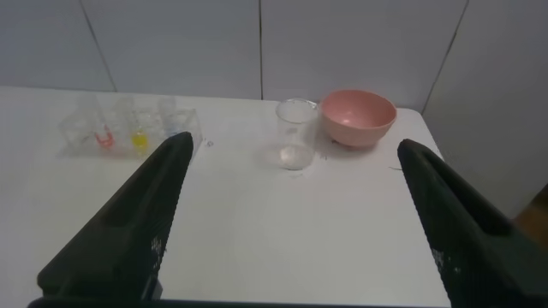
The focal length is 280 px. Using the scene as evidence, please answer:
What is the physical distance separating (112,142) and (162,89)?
0.776ft

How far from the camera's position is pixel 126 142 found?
54.6cm

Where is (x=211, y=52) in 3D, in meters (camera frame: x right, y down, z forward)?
(-0.140, -0.243, 0.646)

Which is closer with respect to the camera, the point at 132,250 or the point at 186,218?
the point at 132,250

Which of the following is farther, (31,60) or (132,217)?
(31,60)

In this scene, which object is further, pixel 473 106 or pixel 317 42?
pixel 473 106

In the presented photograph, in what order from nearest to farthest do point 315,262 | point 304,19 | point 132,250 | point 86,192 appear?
point 132,250 < point 315,262 < point 86,192 < point 304,19

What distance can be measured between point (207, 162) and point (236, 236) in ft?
0.587

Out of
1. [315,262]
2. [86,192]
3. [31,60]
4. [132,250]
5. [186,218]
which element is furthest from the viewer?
[31,60]

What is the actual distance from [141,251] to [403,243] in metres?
0.407

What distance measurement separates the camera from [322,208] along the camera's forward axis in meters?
0.449

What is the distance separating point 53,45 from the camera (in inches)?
26.67

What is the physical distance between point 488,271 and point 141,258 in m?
0.090

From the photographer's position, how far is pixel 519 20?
52.3 cm

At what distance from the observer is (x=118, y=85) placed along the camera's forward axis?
0.738 meters

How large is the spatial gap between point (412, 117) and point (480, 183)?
1.209ft

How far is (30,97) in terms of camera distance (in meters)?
0.731

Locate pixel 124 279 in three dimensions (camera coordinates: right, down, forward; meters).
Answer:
(-0.036, 0.030, 0.067)

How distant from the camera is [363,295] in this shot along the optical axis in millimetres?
345

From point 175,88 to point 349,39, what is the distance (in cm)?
44.4

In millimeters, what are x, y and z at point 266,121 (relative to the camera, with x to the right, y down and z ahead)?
(-12, -83, 641)

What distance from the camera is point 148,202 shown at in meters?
0.080

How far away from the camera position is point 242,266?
37.5 cm
